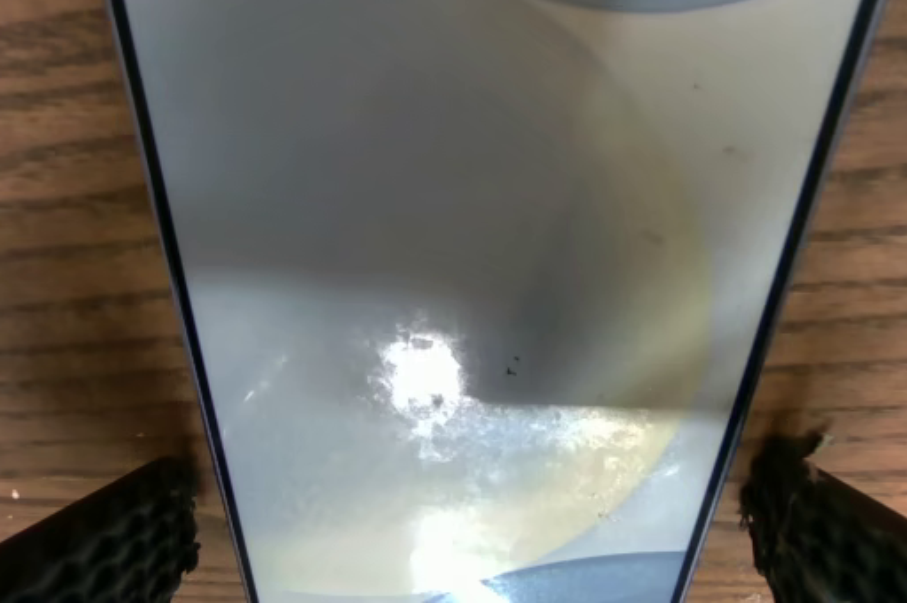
Does the phone at (485,158) lie closer than 120 millimetres to the tips of the claw?
Answer: yes
